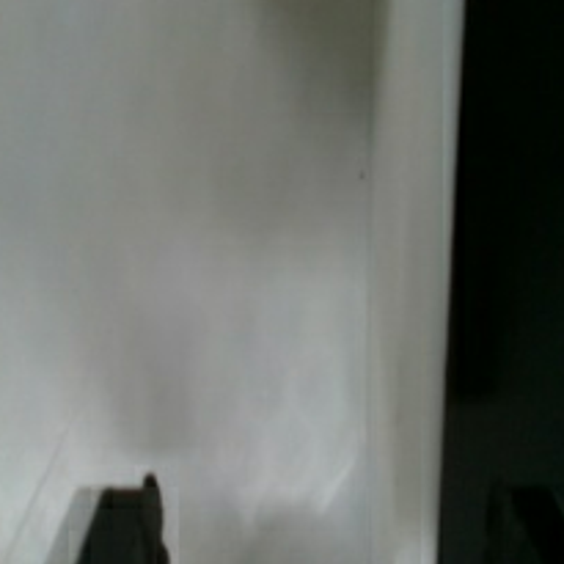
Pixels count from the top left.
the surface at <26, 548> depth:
103mm
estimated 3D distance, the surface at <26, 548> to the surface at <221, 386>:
52mm
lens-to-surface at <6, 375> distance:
94mm
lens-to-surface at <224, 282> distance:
89mm
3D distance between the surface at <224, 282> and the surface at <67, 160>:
33mm
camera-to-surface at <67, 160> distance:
85mm
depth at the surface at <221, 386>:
94mm
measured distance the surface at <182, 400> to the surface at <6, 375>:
37mm
